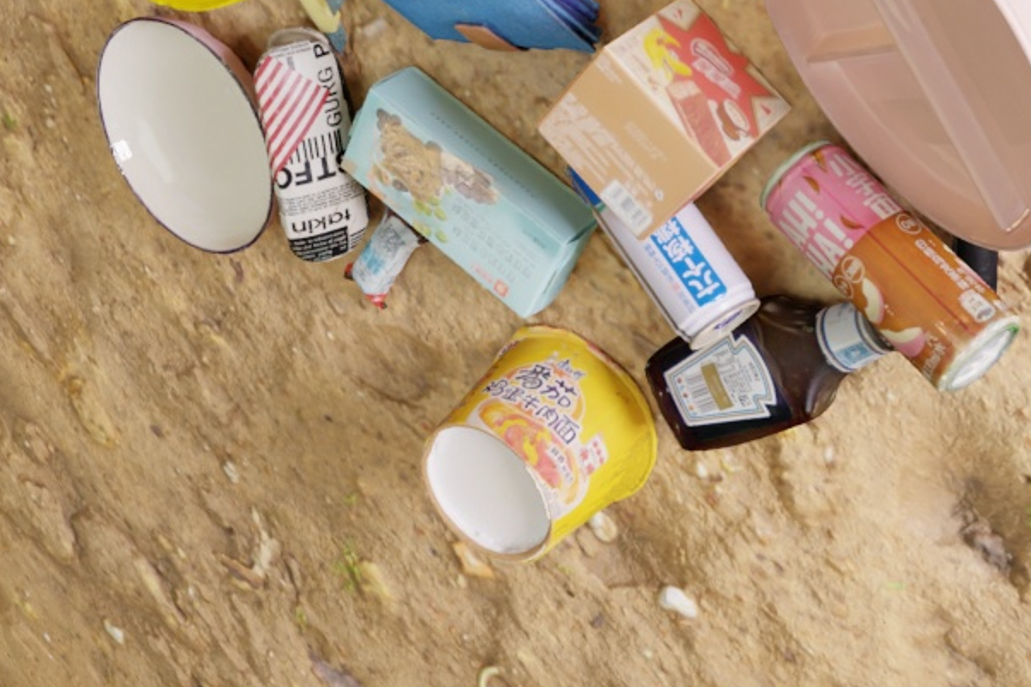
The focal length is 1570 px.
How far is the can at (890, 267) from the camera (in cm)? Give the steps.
Edge pixels: (781, 164), (992, 365)
Physical size ≈ 15.8 cm
Size in the image = √((992 - 781)² + (365 - 164)²) = 291 px
Distance from the camera = focal length × physical size / size in the image = 1570 × 15.8 / 291 = 85.2 cm
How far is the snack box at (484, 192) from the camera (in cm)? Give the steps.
Edge pixels: (358, 109), (569, 274)
Physical size ≈ 17.8 cm
Size in the image = √((569 - 358)² + (274 - 109)²) = 268 px
Distance from the camera = focal length × physical size / size in the image = 1570 × 17.8 / 268 = 104.3 cm
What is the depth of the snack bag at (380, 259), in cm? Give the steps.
Edge pixels: (406, 222), (361, 293)
Physical size ≈ 6.0 cm
Size in the image = √((406 - 361)² + (293 - 222)²) = 84 px
Distance from the camera = focal length × physical size / size in the image = 1570 × 6.0 / 84 = 112.1 cm
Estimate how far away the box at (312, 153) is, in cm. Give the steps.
Edge pixels: (287, 29), (333, 260)
Physical size ≈ 16.7 cm
Size in the image = √((333 - 287)² + (260 - 29)²) = 236 px
Distance from the camera = focal length × physical size / size in the image = 1570 × 16.7 / 236 = 111.1 cm
